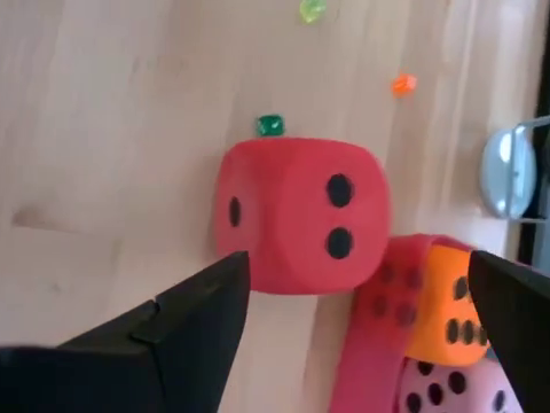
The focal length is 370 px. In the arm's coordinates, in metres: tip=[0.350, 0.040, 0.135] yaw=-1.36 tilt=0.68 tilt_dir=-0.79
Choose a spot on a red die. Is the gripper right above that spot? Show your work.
Red die: at (299, 215)
Spot straight below the gripper: (242, 239)
Offset right in the image ~ 0.019 m
Offset up in the image ~ 0.012 m
Image right, in the arm's axes = (cos(yaw), sin(yaw)) = (cos(-1.36), sin(-1.36)) = (0.209, -0.978)
Image up, in the arm's axes = (-sin(yaw), cos(yaw)) = (0.978, 0.209)
Move = offset right * image right + offset up * image up = 0.019 * (0.209, -0.978) + 0.012 * (0.978, 0.209) = (0.016, -0.016) m
Goal = tip + move = (0.350, 0.040) + (0.016, -0.016) = (0.366, 0.024) m
Length of the move = sqrt(0.016**2 + (-0.016)**2) = 0.023 m
Lined up (within 0.02 m)? 0.023 >= 0.02, so no
